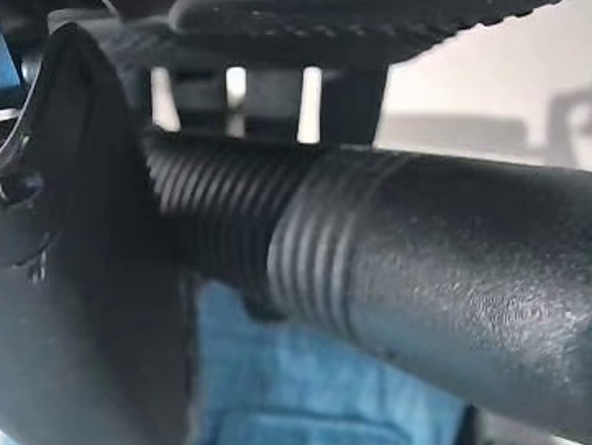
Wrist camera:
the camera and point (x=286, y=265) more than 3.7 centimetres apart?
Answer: yes
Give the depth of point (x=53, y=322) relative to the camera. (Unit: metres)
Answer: The depth is 0.063 metres.
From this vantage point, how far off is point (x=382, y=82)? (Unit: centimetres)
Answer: Maybe 11.8 centimetres.
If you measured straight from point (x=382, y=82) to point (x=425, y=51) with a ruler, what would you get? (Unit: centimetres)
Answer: I'd say 2.7 centimetres.
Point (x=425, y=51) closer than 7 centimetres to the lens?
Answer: no
